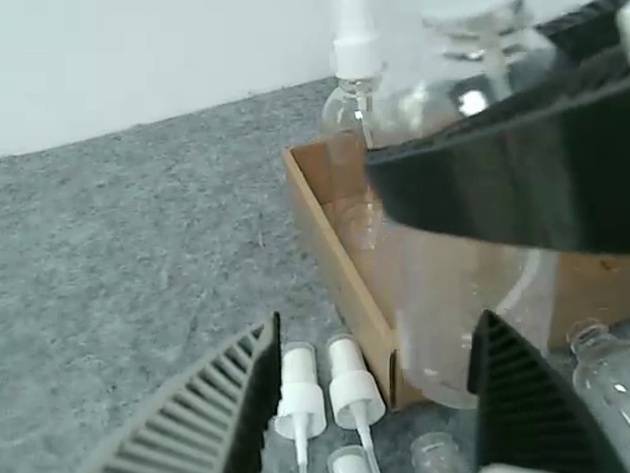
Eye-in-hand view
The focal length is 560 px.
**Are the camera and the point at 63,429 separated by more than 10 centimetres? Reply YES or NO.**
YES

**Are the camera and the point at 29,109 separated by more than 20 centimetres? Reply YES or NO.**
YES

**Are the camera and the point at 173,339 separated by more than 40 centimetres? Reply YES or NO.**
NO

